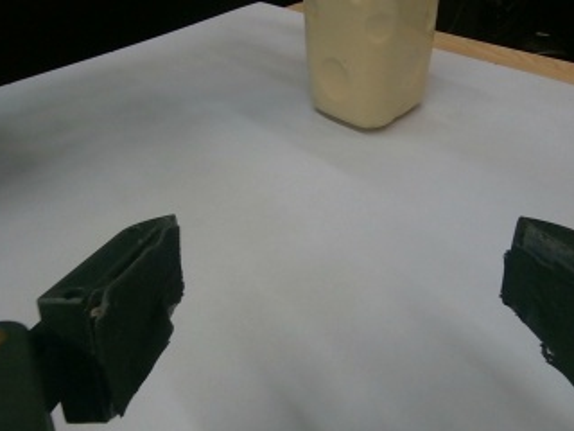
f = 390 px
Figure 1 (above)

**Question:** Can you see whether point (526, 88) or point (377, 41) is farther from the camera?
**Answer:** point (526, 88)

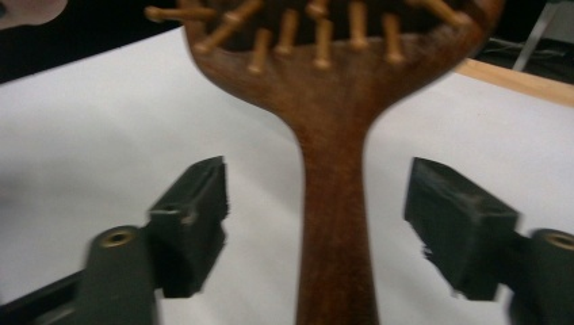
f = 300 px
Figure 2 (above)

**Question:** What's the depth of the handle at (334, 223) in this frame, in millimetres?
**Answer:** 76 mm

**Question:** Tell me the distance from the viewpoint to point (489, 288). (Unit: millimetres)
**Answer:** 71 mm

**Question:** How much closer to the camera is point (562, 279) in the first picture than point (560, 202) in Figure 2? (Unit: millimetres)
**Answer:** 153 mm

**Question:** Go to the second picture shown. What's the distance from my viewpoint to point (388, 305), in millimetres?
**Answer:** 177 mm

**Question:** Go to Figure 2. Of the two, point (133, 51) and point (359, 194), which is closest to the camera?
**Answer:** point (359, 194)

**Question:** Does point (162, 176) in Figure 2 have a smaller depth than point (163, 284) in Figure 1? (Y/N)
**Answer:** N

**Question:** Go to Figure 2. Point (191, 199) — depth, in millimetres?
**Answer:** 74 mm

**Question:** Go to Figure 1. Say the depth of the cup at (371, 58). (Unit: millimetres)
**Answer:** 273 mm

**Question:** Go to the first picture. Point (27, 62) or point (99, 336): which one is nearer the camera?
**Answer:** point (99, 336)

